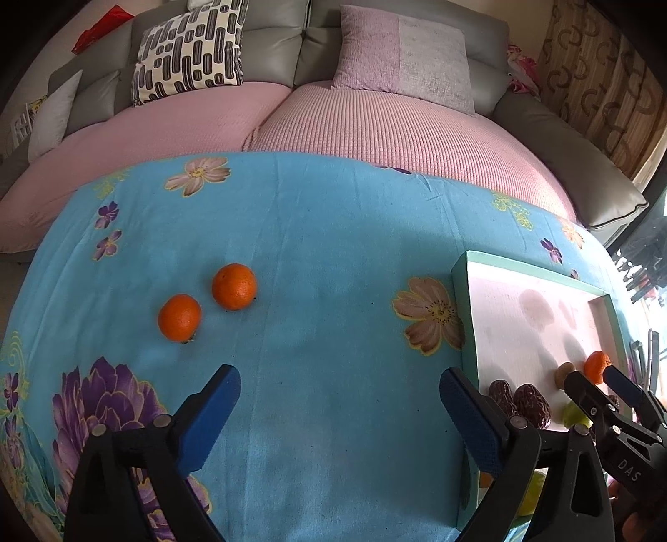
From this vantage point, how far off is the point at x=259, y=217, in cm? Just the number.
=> 23.4
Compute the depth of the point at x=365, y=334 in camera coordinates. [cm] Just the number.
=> 18.9
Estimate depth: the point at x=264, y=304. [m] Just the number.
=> 0.192
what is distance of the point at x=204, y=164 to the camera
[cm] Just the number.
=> 27.1
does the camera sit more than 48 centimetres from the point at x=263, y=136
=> Nope
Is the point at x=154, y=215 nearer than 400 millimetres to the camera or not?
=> Yep
